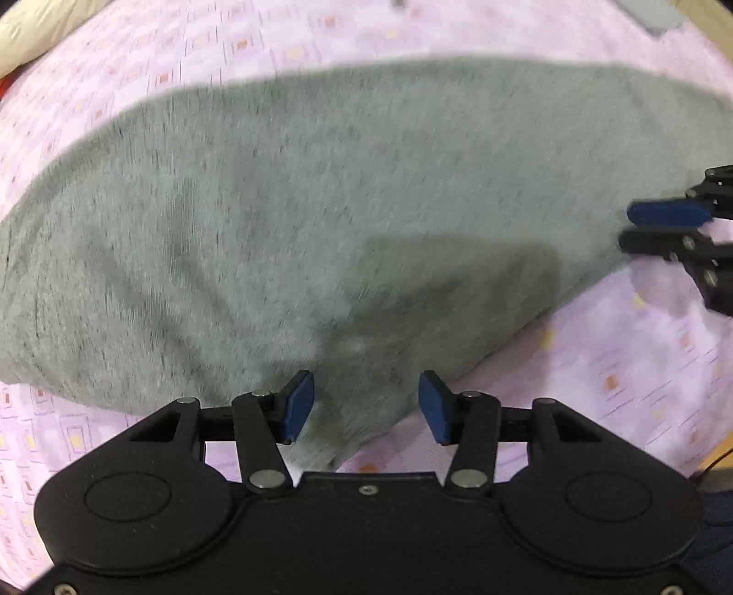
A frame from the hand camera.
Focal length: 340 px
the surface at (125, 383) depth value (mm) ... 177
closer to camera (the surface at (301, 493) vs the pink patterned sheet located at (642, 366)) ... surface at (301, 493)
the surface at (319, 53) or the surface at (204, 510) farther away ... surface at (319, 53)
